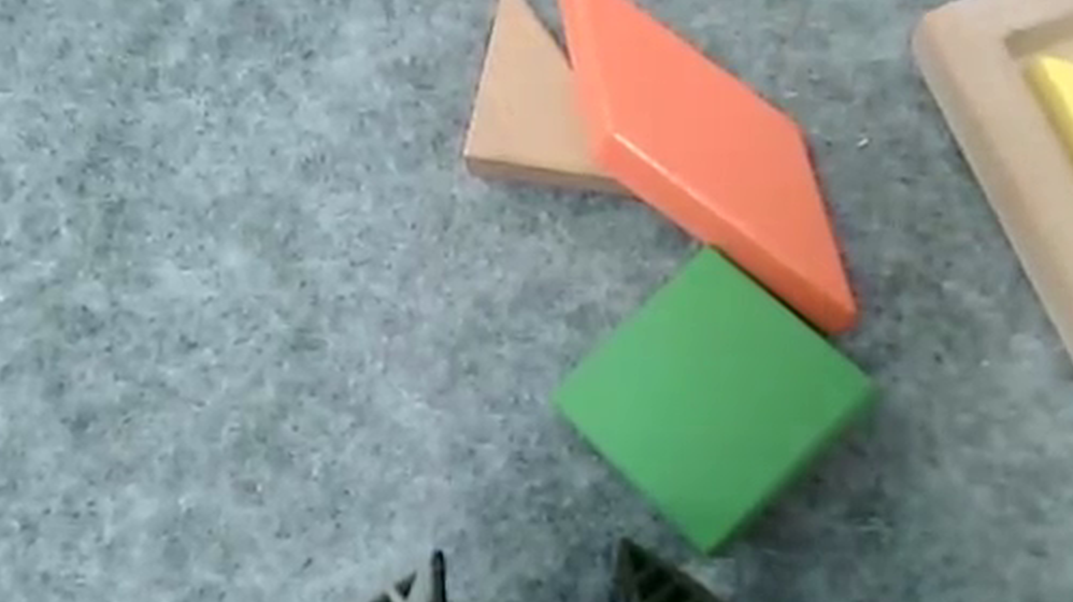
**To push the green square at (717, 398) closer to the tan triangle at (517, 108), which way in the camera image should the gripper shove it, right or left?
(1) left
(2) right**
1

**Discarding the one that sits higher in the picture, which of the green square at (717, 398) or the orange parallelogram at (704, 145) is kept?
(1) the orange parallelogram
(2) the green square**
2

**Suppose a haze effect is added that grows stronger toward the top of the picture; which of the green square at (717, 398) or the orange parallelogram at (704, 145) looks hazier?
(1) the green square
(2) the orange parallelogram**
2

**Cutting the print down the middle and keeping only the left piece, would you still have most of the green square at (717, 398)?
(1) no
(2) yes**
1

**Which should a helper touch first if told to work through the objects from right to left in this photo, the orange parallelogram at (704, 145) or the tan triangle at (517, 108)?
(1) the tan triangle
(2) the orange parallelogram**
2

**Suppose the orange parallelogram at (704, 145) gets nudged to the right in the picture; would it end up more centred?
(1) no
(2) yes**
1

